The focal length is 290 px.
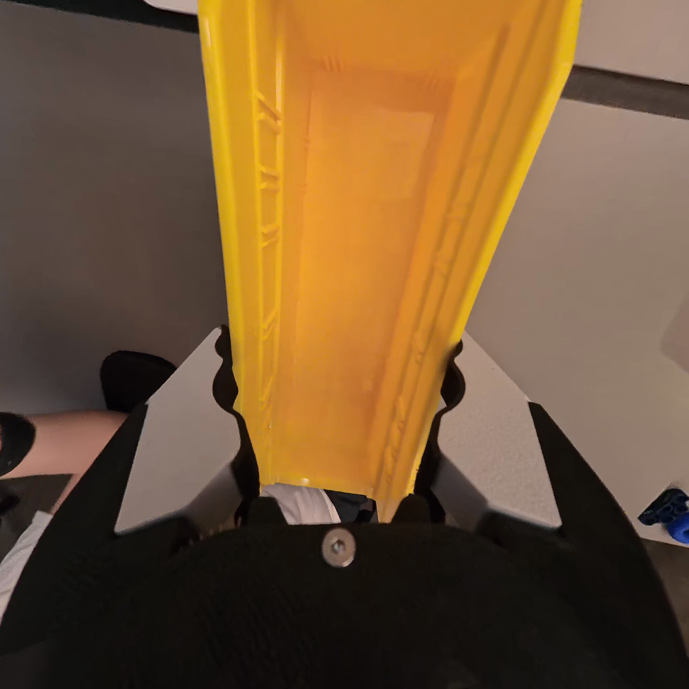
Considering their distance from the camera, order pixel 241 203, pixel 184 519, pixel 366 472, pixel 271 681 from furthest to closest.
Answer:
pixel 366 472, pixel 241 203, pixel 184 519, pixel 271 681

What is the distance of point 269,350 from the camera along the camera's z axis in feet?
0.578

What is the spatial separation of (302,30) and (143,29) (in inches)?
10.60

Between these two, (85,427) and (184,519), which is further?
(85,427)

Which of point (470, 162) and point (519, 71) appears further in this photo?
point (470, 162)

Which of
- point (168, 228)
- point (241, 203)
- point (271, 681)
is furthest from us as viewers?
point (168, 228)

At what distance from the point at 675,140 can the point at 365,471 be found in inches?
16.65

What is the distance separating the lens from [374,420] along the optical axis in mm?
262

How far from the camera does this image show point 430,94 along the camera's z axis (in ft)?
0.522

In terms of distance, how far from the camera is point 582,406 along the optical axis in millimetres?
406

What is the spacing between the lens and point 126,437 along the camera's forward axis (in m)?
0.075

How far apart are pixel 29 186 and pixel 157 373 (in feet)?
0.862

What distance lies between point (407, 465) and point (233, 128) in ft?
0.579

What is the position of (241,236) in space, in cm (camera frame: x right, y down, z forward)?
(-4.1, -4.3, 11.6)

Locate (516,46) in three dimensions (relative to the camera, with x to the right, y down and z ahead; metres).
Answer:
(0.059, -0.102, 0.101)

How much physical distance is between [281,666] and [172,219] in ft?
1.349

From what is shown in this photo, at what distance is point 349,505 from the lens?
66.9 cm

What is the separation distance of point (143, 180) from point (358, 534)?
1.388 feet

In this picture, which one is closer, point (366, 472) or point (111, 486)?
point (111, 486)

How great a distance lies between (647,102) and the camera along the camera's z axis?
267 mm

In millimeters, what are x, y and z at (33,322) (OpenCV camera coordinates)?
(-454, -32, 424)

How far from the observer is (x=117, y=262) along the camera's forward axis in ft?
1.226

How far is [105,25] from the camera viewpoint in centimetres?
27.5
